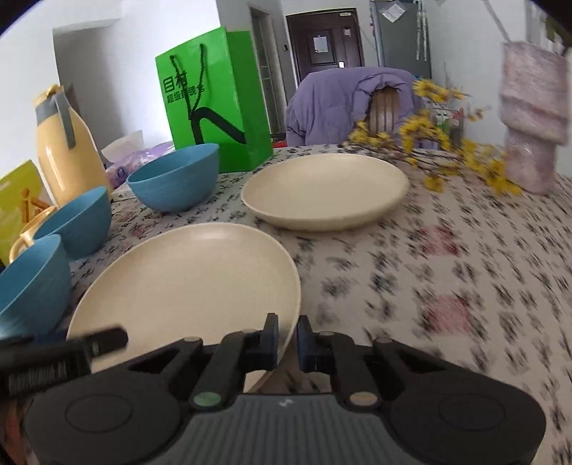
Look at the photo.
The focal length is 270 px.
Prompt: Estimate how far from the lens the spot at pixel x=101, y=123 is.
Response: Close to 278.1 cm.

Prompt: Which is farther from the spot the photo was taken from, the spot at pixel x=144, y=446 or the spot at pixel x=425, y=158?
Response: The spot at pixel x=425, y=158 is deeper.

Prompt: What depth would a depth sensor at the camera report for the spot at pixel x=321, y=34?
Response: The spot at pixel x=321, y=34 sits about 321.0 cm away.

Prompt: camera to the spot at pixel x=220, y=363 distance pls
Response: I'd estimate 7.2 cm.

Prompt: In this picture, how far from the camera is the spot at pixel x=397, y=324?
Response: Its depth is about 16.6 cm.

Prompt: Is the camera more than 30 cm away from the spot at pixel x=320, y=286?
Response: nope

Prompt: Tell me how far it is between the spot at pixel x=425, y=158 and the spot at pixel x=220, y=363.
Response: Close to 42.9 cm.

